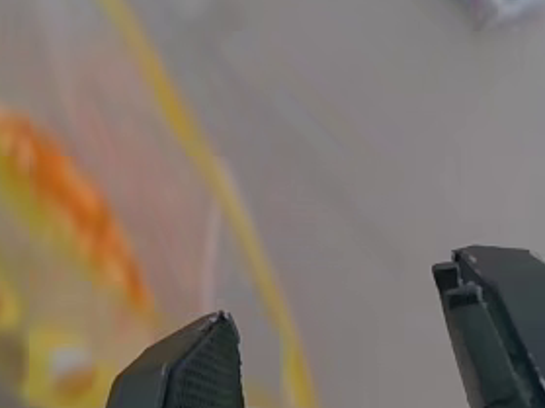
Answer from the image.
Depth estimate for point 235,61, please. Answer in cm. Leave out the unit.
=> 35.7
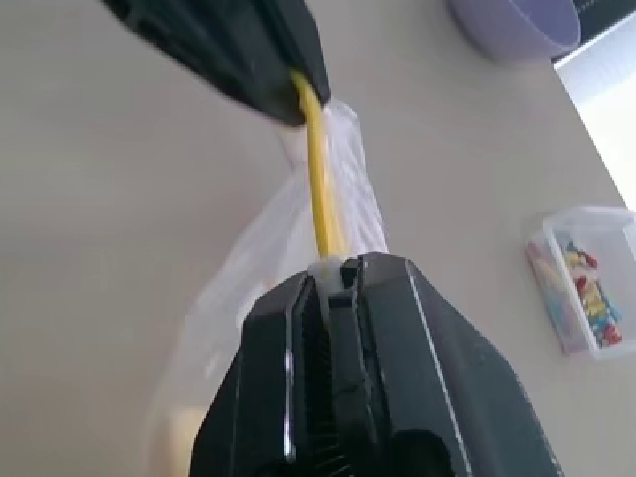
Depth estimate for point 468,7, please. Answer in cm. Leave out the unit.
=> 53.2
